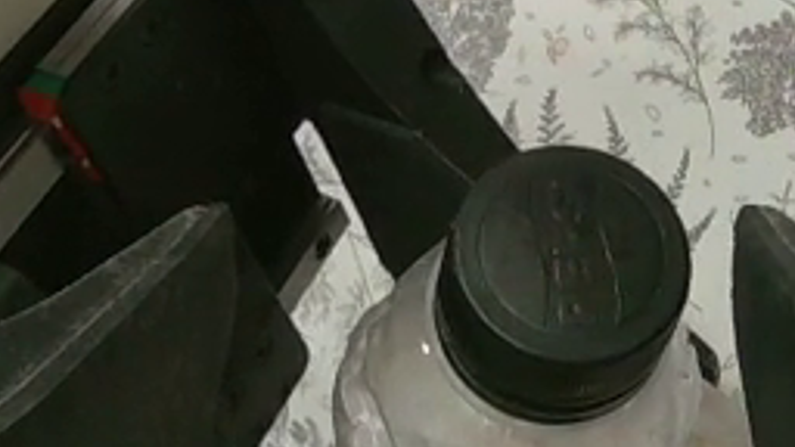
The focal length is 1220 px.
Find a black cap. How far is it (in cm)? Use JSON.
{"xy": [563, 287], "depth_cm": 14.3}
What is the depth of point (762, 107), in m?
0.450
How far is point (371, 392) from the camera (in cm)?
18.1
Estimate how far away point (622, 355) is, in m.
0.139
